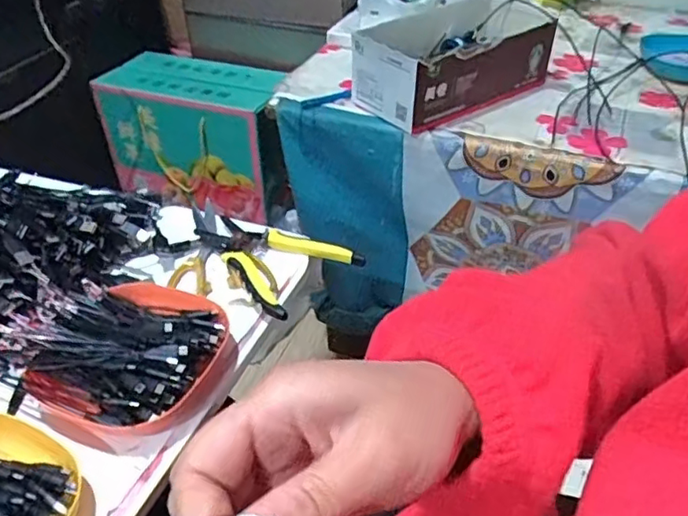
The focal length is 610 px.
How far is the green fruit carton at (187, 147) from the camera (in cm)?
111.6
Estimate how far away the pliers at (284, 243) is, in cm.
58.7
